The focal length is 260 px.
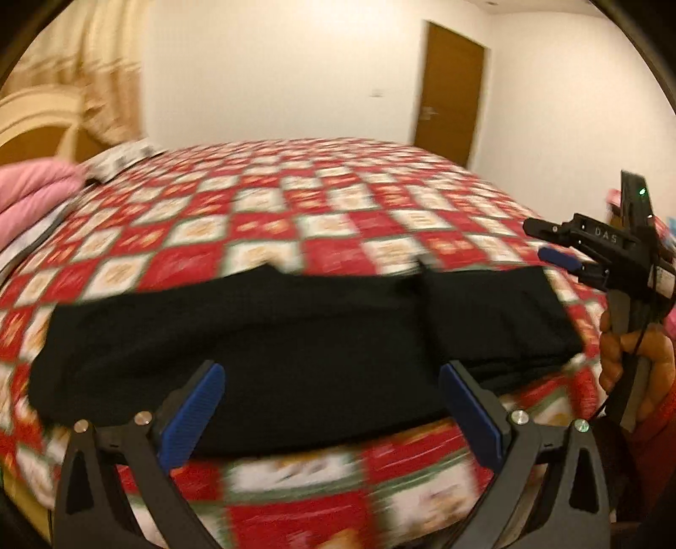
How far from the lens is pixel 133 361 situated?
14.8cm

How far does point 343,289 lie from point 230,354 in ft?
0.376

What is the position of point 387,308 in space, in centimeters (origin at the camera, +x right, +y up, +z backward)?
(5.1, -1.7, -22.7)

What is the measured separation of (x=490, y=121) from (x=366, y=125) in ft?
4.873

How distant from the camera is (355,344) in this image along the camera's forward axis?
0.198 m

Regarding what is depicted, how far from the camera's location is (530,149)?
1.613 m

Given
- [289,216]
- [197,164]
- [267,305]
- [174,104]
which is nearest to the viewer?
[267,305]

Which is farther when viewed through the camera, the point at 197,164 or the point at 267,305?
the point at 197,164

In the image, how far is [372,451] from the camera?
14.7 centimetres

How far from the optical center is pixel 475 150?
7.779 ft

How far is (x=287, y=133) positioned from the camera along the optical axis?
1.945 metres

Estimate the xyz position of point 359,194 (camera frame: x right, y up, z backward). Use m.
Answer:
(0.059, 0.191, -0.502)

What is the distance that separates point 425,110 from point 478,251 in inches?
99.59

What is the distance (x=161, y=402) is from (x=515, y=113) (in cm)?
308.0

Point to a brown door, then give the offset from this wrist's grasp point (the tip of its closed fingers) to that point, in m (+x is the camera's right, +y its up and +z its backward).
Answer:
(452,93), offset (1.273, 2.069, -1.770)

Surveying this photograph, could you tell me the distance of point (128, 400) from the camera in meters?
0.134

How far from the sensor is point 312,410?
0.159 m

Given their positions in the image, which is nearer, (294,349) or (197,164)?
(294,349)
